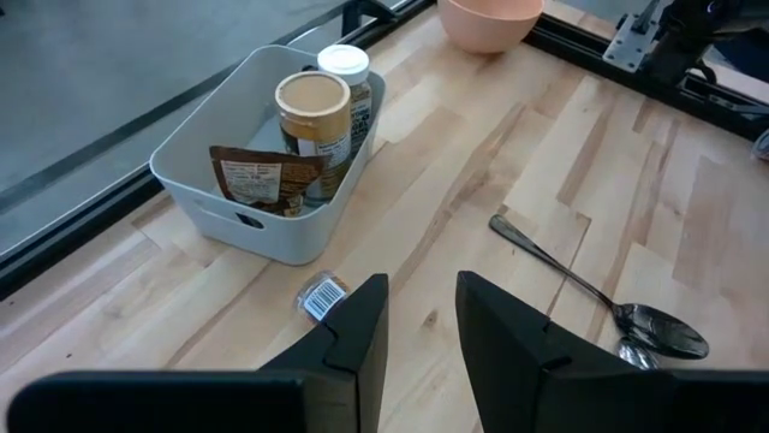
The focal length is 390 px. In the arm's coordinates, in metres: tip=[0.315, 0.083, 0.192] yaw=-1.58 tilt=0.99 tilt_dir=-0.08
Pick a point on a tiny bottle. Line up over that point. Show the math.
Tiny bottle: at (321, 295)
Spot straight below the gripper: (372, 418)
Gap right in the image ~ -0.041 m
Gap up in the image ~ 0.075 m
Image right, in the arm's axes = (cos(yaw), sin(yaw)) = (cos(-1.58), sin(-1.58)) = (-0.009, -1.000)
Image up, in the arm's axes = (-sin(yaw), cos(yaw)) = (1.000, -0.009)
Move = gap right * image right + gap up * image up = -0.041 * (-0.009, -1.000) + 0.075 * (1.000, -0.009) = (0.075, 0.040) m
Goal = tip + move = (0.315, 0.083) + (0.075, 0.040) = (0.390, 0.123) m
Distance to move = sqrt(0.075**2 + 0.040**2) = 0.085 m
Lined up to begin with (within 0.02 m)? 0.085 >= 0.02, so no
